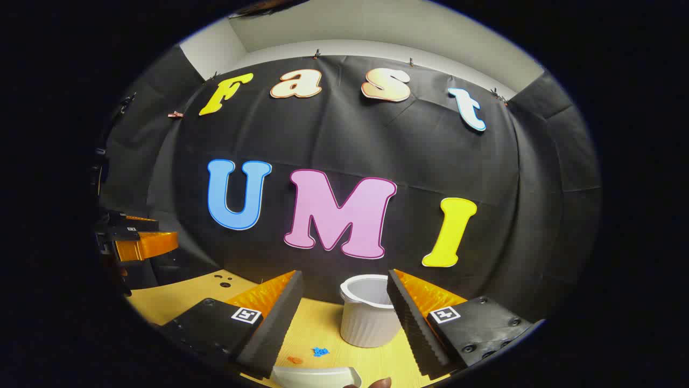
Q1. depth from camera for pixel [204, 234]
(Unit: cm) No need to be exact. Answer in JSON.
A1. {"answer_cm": 61}

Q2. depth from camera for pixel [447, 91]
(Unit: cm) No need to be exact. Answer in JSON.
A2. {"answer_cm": 49}

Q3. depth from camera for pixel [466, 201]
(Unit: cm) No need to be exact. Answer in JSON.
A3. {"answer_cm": 51}

